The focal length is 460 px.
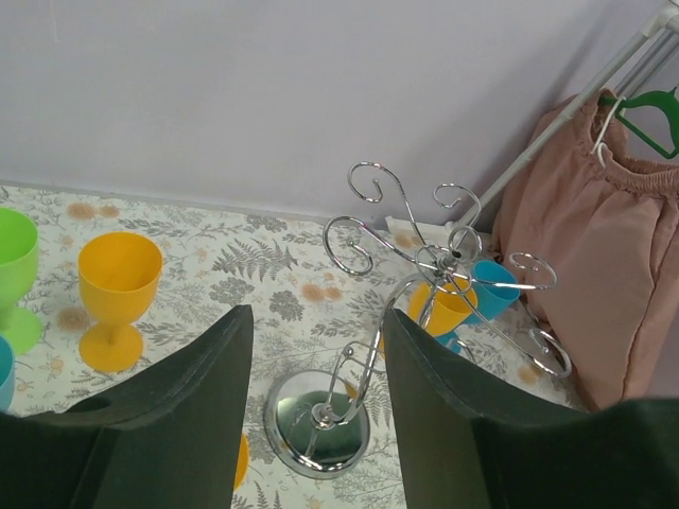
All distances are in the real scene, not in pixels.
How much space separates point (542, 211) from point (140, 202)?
73.9 cm

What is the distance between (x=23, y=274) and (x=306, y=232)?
20.07 inches

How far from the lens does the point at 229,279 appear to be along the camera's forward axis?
0.722 m

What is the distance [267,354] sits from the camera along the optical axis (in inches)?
25.80

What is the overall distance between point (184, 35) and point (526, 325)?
2.708 feet

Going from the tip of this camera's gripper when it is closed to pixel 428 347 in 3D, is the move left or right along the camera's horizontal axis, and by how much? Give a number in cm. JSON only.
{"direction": "right", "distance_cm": 2.7}

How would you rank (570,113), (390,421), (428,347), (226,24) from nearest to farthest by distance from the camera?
1. (428,347)
2. (226,24)
3. (390,421)
4. (570,113)

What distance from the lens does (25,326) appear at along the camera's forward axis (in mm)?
539

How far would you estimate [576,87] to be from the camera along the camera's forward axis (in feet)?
2.888

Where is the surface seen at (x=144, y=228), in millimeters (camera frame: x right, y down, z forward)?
(-312, -42, 721)

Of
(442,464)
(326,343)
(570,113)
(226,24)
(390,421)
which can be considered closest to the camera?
(442,464)

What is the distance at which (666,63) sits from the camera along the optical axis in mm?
843

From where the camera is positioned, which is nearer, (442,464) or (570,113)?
(442,464)

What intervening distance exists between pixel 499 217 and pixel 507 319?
0.787 feet

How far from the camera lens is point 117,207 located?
73.0 centimetres

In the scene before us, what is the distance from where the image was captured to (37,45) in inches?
22.24

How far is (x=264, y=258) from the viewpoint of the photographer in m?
0.785

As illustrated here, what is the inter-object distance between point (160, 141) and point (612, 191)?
718mm

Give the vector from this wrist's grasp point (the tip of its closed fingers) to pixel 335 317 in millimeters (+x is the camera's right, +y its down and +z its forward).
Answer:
(0, 85, 610)

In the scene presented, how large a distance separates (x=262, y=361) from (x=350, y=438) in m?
0.161

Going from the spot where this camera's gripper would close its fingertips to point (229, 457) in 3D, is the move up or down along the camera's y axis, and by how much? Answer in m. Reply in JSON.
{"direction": "down", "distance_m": 0.029}

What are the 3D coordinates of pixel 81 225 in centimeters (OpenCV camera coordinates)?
(-39.1, -4.4, 67.6)

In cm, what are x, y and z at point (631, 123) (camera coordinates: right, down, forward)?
(47.6, -21.4, 75.2)

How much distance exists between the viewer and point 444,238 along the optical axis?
104.0 centimetres

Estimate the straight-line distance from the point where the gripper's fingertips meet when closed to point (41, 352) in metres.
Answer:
0.525

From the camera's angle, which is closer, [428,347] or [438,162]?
[428,347]

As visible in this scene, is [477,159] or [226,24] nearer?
[226,24]
